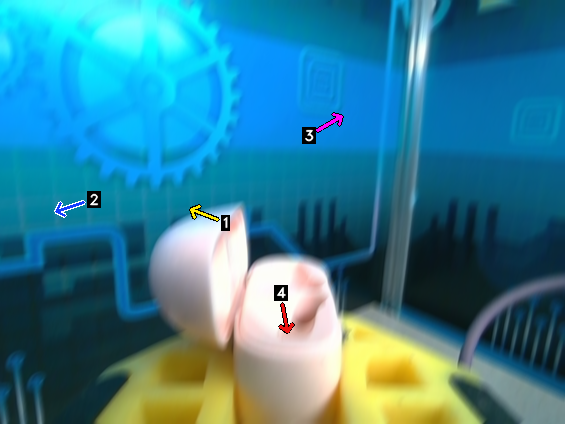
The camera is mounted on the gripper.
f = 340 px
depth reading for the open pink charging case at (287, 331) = 3.0 inches.
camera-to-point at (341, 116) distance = 28.5 inches.
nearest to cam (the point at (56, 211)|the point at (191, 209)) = The point at (56, 211).
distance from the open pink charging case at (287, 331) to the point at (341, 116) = 27.5 inches.
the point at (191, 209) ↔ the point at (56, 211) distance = 7.4 inches.
